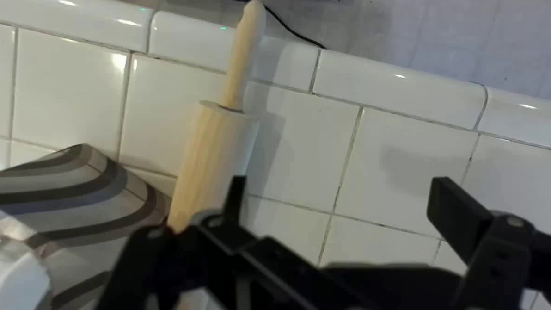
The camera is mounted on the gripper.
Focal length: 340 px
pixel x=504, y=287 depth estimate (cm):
7.9
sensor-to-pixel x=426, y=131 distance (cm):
32.1
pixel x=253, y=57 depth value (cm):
29.6
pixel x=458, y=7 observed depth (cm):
77.3
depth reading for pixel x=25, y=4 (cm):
31.3
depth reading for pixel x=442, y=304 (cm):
8.3
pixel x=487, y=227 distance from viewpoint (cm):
12.1
